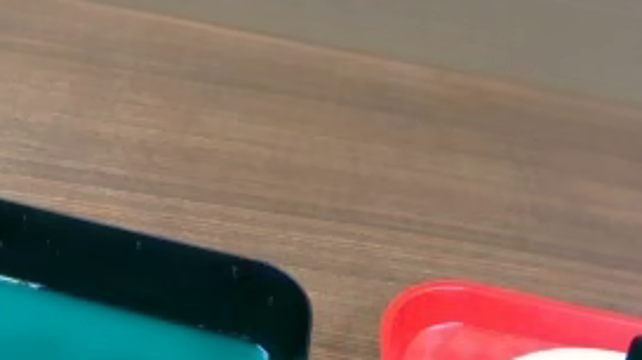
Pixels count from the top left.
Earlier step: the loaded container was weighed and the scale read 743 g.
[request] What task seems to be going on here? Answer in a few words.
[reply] Unclear, perhaps handling things in trays
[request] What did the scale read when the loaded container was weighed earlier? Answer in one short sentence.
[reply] The scale read 743 g.
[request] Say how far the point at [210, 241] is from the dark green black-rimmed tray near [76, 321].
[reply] 8.9 centimetres.
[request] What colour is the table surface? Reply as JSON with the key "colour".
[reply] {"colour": "brown"}
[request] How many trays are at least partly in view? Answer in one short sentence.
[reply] Two trays are partly in view.
